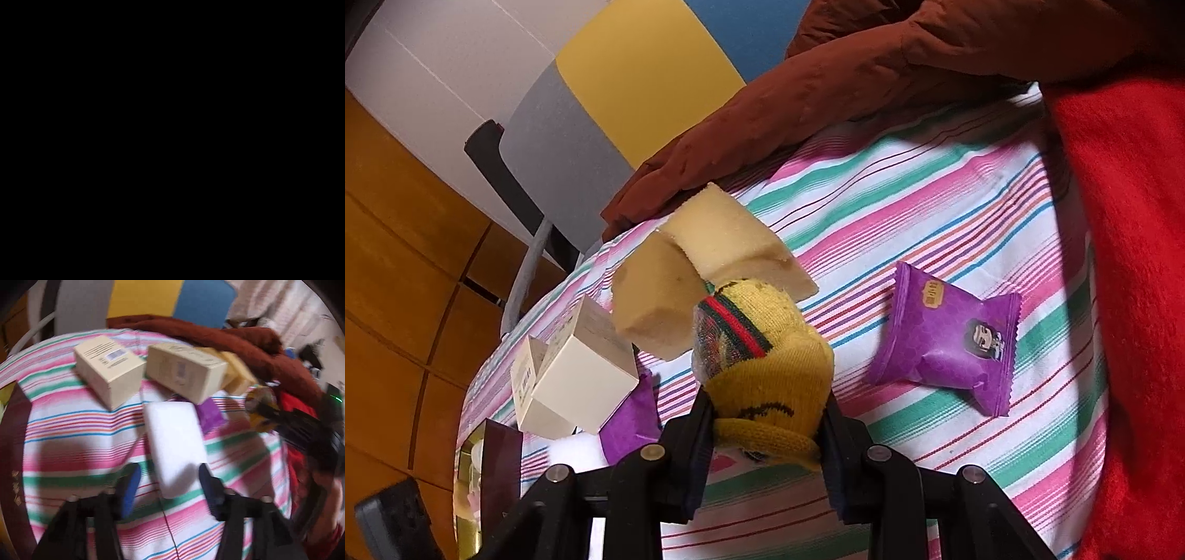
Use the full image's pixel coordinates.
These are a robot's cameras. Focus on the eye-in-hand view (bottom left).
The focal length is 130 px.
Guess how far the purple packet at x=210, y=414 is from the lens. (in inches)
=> 6.2 inches.
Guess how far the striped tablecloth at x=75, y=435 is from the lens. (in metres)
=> 0.125 metres.
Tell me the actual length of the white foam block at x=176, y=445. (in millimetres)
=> 96 millimetres.
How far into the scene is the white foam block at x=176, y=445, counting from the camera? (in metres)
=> 0.125 metres.
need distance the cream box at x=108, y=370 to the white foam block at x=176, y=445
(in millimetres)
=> 99 millimetres.
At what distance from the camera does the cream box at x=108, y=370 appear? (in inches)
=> 4.4 inches.
